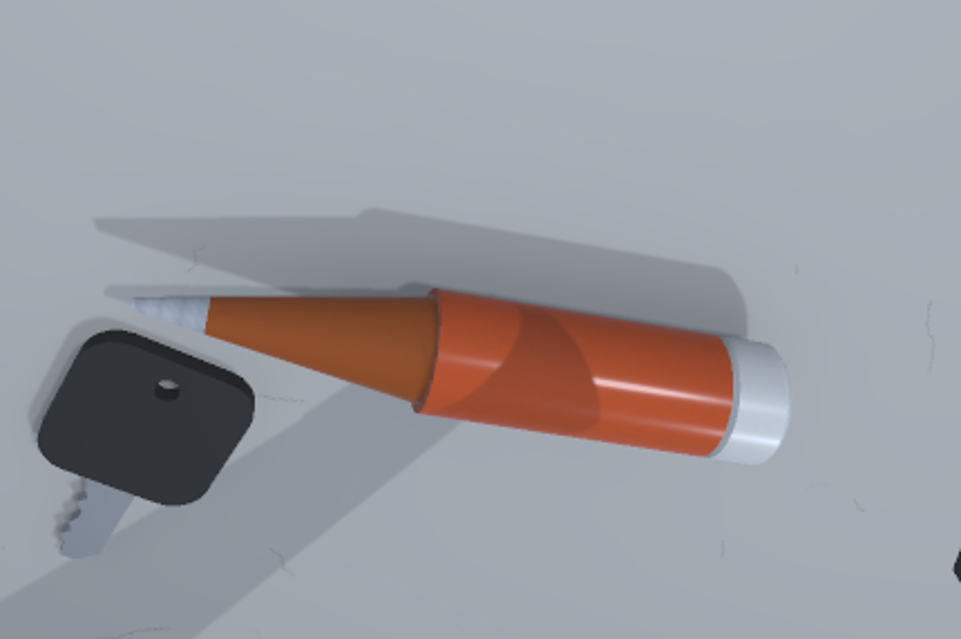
**Looking at this frame, should the TCP go left to align with the key at (139, 430)?**
Yes

**How far off is the marker from whoever took this picture? Use centimeters.**
14.2 cm

**What forward advance puts the fingertips level with the key at (139, 430)? Use centimeters.**
5.7 cm

**The gripper needs to line up with the marker; what side-to-side move does that take? Use centimeters.**
2.2 cm to the right

